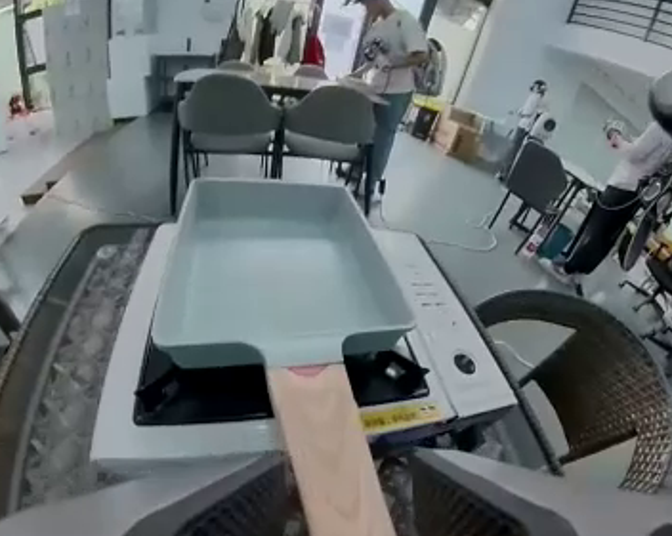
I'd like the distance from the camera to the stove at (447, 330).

265 millimeters

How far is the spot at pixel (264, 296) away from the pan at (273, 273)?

29 millimeters

